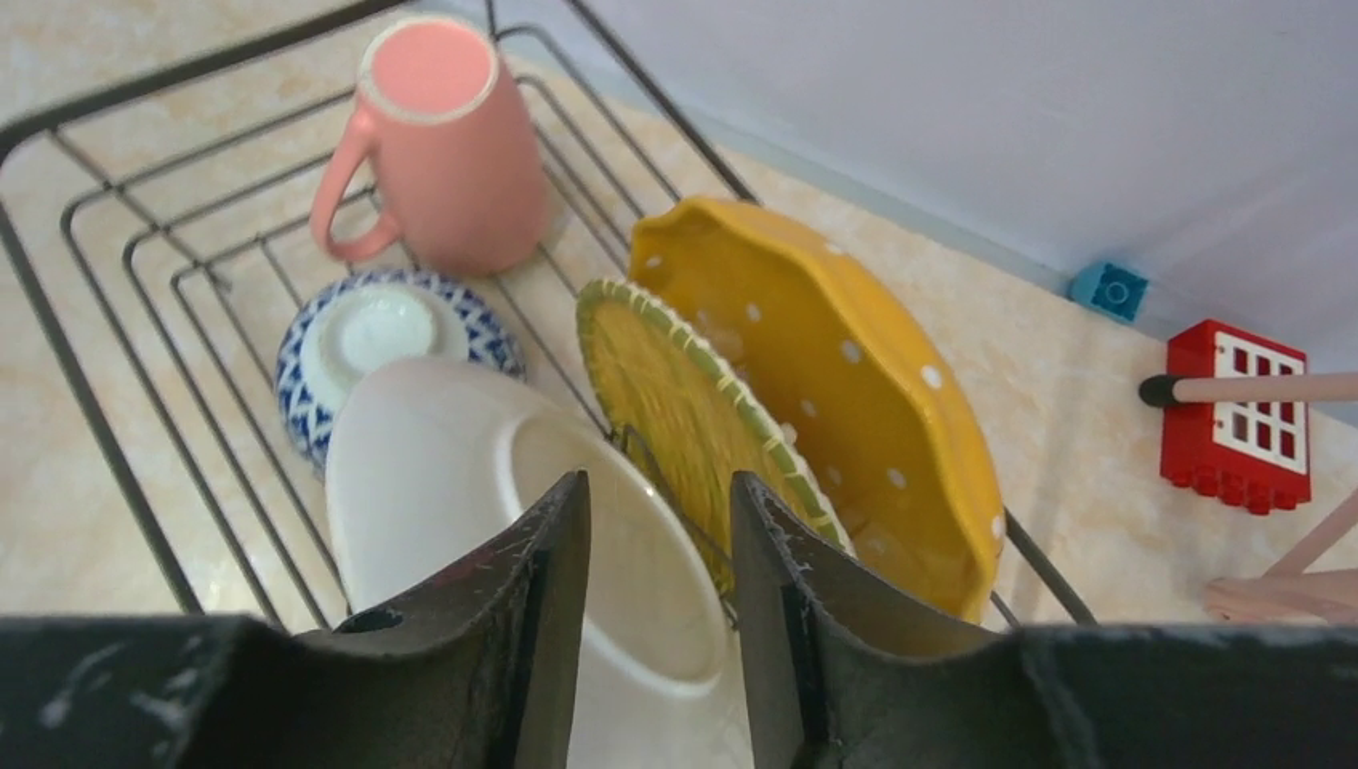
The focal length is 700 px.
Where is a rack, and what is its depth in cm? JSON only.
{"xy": [205, 263], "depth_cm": 37.5}
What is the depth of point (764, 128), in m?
0.465
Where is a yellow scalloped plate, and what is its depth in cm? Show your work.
Location: (831, 353)
Edges: (691, 198), (995, 570)
Size in pixels = sqrt((995 - 691)^2 + (570 - 198)^2) = 480 px
Physical size ≈ 14.4 cm
Distance from the camera = focal length * physical size / size in pixels = 700 * 14.4 / 480 = 21.0 cm
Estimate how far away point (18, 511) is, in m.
0.322
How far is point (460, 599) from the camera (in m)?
0.080
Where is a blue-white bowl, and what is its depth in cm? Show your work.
Location: (393, 313)
Edges: (279, 397), (485, 305)
Size in pixels = sqrt((485 - 279)^2 + (397 - 305)^2) = 226 px
Physical size ≈ 9.6 cm
Distance from the camera = focal length * physical size / size in pixels = 700 * 9.6 / 226 = 29.7 cm
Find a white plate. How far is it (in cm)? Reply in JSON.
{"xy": [455, 444], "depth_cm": 20.7}
